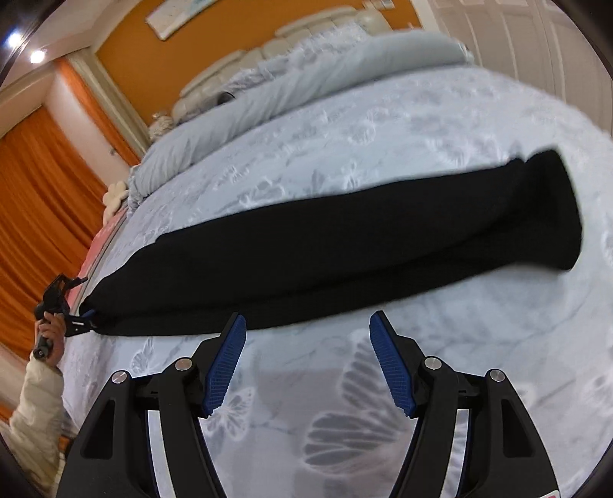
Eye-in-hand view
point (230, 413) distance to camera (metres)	0.170
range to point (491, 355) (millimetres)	113
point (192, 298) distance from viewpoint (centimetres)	27.6
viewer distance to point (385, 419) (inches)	4.8
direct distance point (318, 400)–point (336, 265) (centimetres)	11.6
